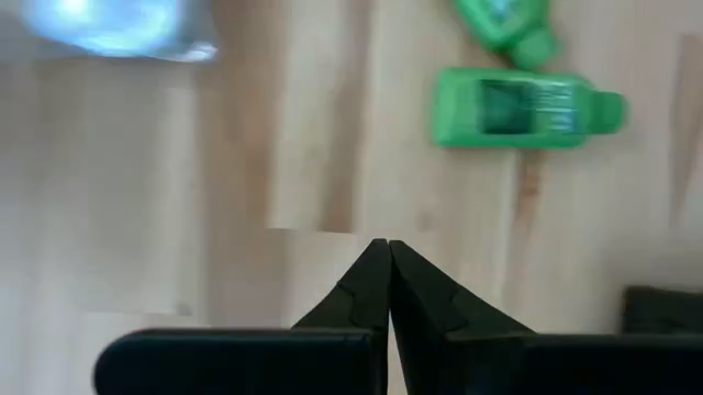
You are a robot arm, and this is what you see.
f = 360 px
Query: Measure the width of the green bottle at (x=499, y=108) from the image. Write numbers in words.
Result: thirty-six millimetres
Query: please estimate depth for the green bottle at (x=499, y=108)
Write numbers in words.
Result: one hundred sixty-eight millimetres
